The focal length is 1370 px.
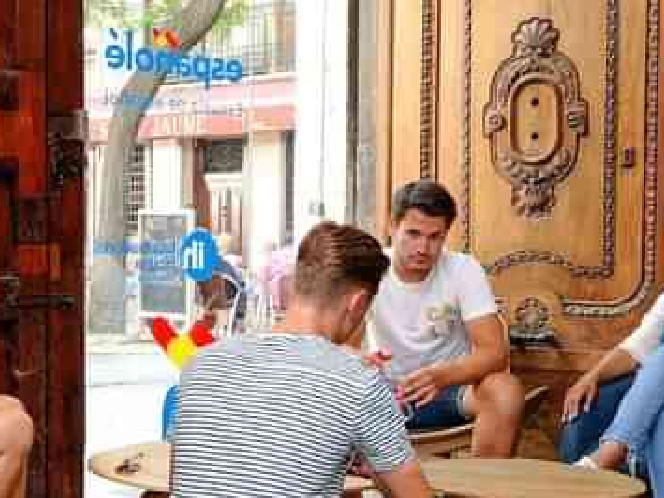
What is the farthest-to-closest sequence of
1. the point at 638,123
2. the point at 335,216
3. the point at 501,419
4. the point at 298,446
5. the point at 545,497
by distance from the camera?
the point at 335,216 > the point at 638,123 > the point at 501,419 > the point at 545,497 > the point at 298,446

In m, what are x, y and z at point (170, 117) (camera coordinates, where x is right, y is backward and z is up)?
(-0.59, -5.05, 0.48)

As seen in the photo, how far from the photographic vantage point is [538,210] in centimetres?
512

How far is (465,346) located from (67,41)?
1566 millimetres

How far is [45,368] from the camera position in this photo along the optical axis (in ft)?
13.7

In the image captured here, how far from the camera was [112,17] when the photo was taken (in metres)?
4.85

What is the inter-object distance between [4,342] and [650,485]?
1936 mm

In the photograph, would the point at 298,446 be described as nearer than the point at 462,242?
Yes

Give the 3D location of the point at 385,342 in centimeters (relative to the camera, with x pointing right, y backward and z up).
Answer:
(17, -433, -30)

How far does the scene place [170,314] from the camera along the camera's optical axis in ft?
16.6

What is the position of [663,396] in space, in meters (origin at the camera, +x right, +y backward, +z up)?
(0.90, -3.74, -0.40)

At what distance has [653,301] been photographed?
4.91 meters

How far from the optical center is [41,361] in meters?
4.16

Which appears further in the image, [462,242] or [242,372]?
[462,242]

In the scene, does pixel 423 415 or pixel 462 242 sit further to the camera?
pixel 462 242

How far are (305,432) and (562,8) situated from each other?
10.0 ft

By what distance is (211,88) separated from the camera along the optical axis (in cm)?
521

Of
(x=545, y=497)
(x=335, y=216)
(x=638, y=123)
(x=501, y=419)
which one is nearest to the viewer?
(x=545, y=497)

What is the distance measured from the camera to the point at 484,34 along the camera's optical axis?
17.3 ft

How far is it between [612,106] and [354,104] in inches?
48.6

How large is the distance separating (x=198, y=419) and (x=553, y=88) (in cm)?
299

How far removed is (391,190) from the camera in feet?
18.0

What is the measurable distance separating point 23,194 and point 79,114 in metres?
0.35
